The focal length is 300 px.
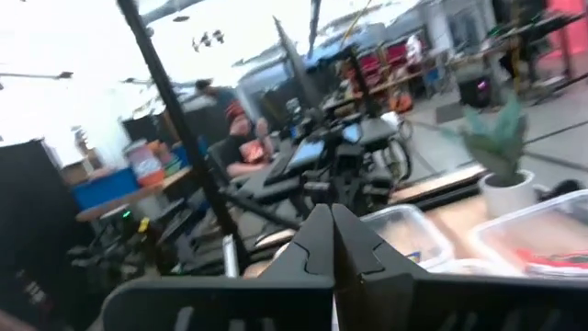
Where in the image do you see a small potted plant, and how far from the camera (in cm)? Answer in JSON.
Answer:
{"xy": [501, 157], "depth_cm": 61.3}

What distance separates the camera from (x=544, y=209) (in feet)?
1.31

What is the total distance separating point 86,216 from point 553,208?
361.8cm

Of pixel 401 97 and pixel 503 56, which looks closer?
pixel 503 56

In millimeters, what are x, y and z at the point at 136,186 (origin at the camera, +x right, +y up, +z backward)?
(-1679, -189, -3092)

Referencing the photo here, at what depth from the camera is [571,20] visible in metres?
4.33

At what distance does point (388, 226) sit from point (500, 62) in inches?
226.23

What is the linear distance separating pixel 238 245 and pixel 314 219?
839 mm

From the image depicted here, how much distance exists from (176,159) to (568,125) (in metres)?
4.53

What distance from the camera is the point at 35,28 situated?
12.347 feet

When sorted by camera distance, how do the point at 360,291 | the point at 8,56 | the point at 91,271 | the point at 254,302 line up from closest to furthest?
the point at 254,302
the point at 360,291
the point at 91,271
the point at 8,56

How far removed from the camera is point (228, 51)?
4.72 meters

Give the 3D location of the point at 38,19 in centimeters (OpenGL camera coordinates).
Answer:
(-330.3, 188.8, -376.5)

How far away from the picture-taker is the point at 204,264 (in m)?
1.02

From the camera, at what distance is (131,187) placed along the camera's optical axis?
308.3 cm

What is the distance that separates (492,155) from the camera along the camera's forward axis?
617 millimetres

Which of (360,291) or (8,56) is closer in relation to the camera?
(360,291)

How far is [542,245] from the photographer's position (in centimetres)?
39.5
